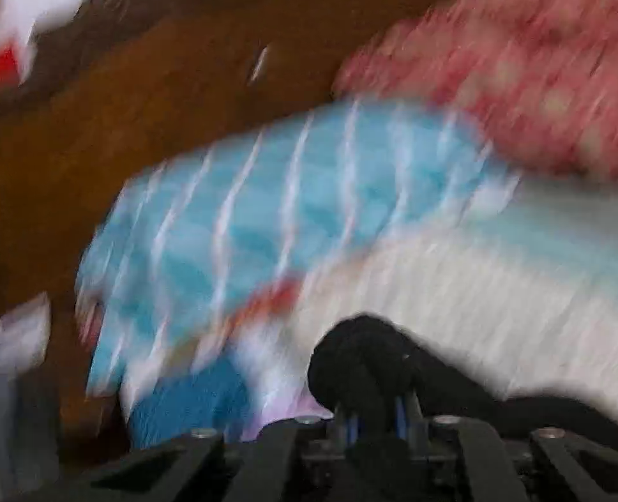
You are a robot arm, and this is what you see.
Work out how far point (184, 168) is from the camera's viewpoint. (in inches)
Roughly 32.2 inches
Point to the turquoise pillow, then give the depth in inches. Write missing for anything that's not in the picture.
(271, 196), 25.7 inches
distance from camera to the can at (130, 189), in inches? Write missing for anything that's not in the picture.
missing
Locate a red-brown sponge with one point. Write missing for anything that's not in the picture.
missing
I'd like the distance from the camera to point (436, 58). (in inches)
Roughly 33.5 inches
